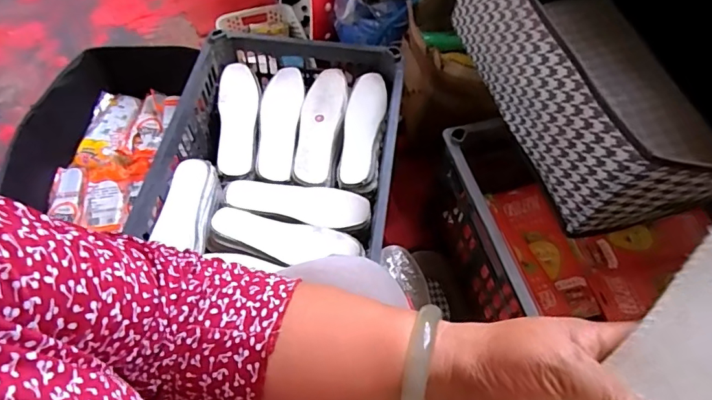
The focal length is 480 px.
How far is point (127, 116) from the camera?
3.373 feet

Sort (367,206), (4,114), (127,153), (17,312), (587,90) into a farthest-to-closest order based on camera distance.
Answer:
(4,114), (127,153), (367,206), (587,90), (17,312)

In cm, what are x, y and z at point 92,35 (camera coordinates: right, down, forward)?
(-74.2, -46.4, 128.2)

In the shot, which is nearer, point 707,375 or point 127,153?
point 707,375

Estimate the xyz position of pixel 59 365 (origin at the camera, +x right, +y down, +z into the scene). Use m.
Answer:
(-0.143, 0.079, 0.215)

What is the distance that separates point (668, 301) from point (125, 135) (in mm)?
1008

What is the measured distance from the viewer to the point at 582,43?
32.71 inches

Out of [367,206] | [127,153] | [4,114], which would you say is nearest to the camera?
[367,206]

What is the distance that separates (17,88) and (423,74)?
3.287 ft

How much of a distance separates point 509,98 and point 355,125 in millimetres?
240

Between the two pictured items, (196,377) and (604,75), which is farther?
(604,75)

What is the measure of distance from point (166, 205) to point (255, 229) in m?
0.142

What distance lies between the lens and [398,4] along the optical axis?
0.899 m

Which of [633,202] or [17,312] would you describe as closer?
[17,312]

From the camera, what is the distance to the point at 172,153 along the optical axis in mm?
729

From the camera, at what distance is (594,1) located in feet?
2.847

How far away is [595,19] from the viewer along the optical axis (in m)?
0.850

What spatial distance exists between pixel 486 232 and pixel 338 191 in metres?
0.221

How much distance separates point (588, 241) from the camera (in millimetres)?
876

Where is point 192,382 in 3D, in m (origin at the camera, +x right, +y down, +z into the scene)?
(-0.109, 0.121, 0.308)

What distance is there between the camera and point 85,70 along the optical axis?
980mm

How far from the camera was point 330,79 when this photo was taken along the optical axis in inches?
33.45

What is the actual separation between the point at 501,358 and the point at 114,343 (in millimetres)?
221
